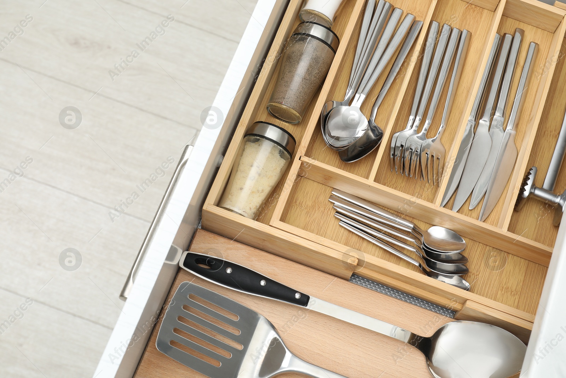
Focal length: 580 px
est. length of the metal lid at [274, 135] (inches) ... 2
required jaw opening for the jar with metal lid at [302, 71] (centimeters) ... 5
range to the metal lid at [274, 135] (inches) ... 25
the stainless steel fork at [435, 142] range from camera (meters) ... 0.69
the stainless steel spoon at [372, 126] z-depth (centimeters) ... 68
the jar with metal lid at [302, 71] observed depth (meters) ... 0.67
